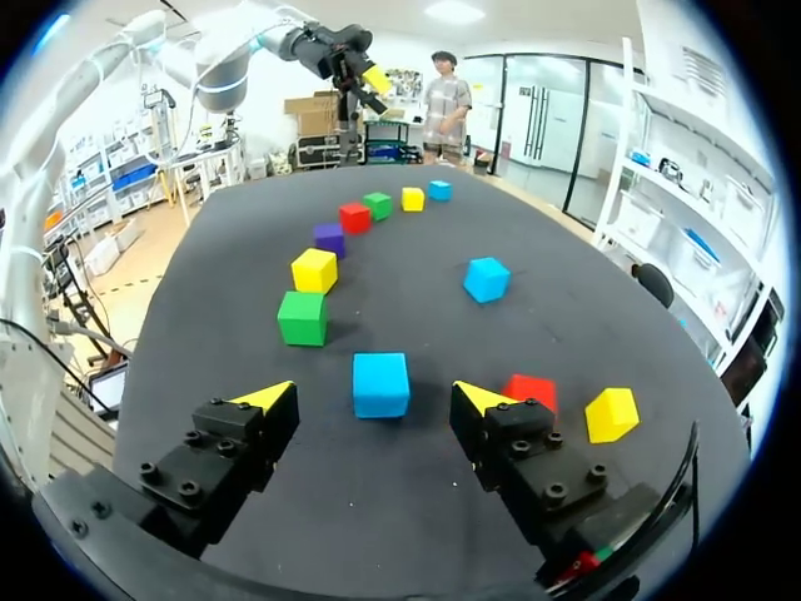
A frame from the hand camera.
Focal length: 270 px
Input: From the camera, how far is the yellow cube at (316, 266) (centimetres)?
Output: 22.0
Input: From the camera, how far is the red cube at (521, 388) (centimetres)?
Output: 13.2
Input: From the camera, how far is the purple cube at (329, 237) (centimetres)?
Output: 26.6
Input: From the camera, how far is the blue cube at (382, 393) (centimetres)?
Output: 13.1
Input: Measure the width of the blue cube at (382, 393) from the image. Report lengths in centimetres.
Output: 2.9
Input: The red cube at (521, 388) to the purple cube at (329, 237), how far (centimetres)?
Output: 22.2
